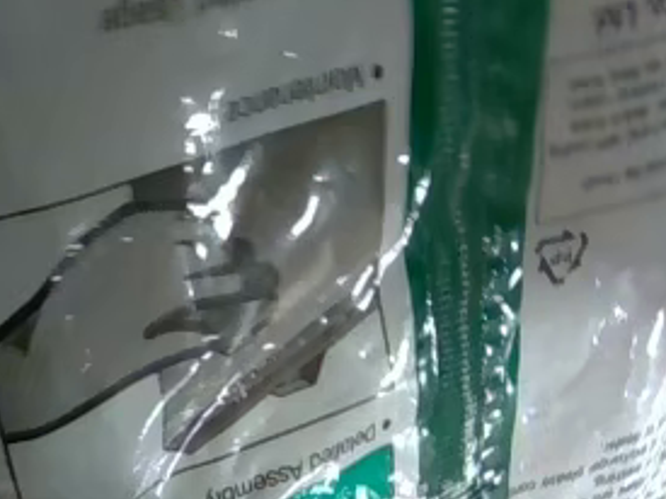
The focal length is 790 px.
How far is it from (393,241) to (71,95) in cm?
4.6

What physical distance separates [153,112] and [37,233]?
1.7 centimetres

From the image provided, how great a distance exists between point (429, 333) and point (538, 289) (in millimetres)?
21

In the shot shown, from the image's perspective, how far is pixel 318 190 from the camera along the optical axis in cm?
9.2

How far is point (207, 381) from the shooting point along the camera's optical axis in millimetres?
89

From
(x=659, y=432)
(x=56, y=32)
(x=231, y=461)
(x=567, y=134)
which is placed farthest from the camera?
(x=659, y=432)

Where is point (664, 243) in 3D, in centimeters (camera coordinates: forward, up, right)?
(13.4, 0.1, 5.0)

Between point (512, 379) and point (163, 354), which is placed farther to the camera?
point (512, 379)

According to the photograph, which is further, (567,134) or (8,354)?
(567,134)

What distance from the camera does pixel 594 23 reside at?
11.2 centimetres

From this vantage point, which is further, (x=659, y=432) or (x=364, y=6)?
(x=659, y=432)

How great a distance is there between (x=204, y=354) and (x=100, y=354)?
13mm

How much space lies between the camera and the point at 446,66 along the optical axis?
10.0cm

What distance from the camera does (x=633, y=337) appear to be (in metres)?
0.136

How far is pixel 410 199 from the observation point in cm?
10.2

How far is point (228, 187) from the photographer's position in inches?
3.31

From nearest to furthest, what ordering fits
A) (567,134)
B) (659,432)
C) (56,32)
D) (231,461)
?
(56,32) → (231,461) → (567,134) → (659,432)

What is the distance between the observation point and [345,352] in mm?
101

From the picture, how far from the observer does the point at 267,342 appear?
93 mm

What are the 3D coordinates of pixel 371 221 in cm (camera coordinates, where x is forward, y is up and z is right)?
(9.9, 0.3, 0.4)

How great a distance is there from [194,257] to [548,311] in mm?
62

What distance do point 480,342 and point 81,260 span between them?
0.206 feet

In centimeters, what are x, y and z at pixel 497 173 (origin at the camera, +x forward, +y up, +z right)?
(11.1, 1.0, 2.1)
